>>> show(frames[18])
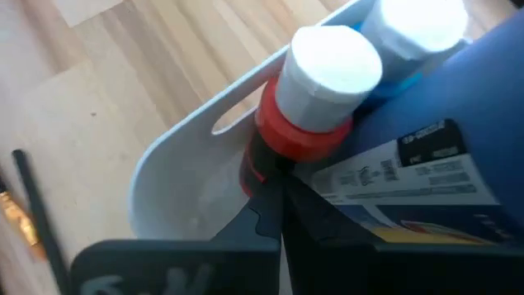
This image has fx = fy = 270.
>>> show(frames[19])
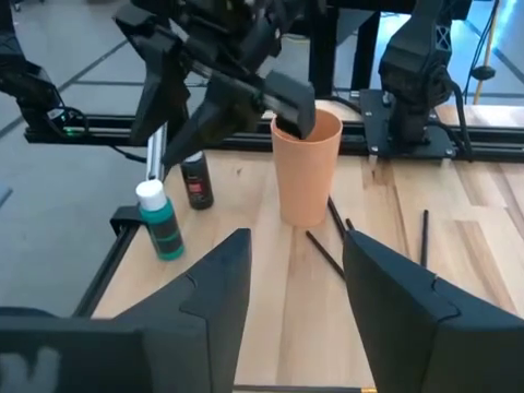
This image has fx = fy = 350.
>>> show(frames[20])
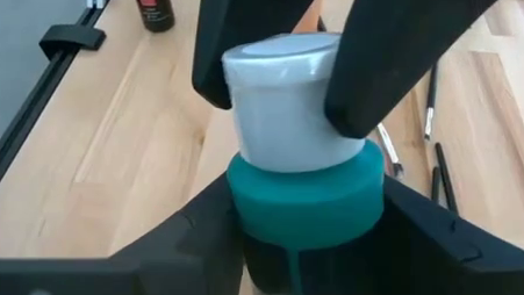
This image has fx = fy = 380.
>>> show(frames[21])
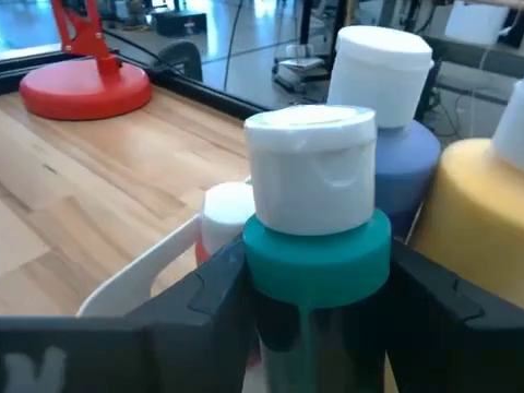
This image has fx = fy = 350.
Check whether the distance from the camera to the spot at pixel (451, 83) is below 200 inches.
yes
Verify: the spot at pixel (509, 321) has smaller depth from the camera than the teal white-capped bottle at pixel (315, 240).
yes
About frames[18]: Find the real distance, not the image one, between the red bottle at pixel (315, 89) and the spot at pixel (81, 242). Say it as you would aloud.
six inches
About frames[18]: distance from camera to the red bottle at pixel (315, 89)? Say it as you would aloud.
three inches
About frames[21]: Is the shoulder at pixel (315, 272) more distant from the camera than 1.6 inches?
yes
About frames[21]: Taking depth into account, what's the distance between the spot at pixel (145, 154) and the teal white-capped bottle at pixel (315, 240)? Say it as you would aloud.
thirteen inches
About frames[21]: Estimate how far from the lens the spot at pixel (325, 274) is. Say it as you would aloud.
three inches
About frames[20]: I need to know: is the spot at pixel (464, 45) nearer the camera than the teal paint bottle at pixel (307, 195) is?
no
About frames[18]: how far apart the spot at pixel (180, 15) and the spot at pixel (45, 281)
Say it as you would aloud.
seven inches
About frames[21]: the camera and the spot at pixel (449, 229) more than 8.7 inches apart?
no
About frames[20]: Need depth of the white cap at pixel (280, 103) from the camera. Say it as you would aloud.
three inches
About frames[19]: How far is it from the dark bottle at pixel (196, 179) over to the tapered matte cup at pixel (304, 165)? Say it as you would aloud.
six inches
